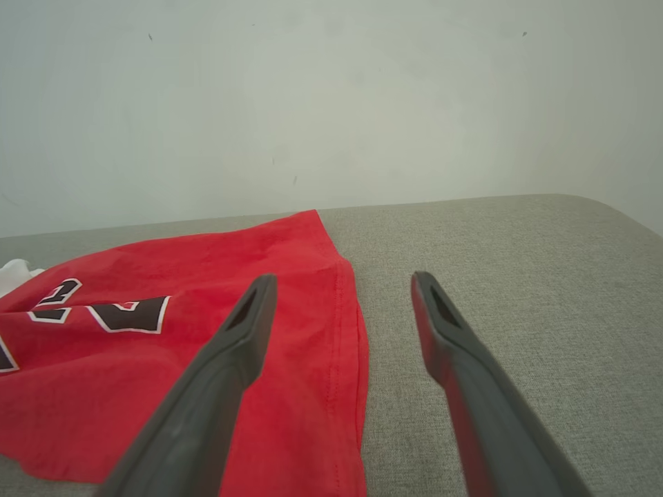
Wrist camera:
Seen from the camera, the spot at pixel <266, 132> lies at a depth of 0.560 m.
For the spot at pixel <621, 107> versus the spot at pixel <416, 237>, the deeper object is the spot at pixel <621, 107>.
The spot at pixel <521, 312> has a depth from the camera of 0.234 m.
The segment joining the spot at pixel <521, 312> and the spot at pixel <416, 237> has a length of 0.132 m.
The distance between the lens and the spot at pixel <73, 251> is 0.404 m.
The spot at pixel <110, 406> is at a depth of 0.191 m.
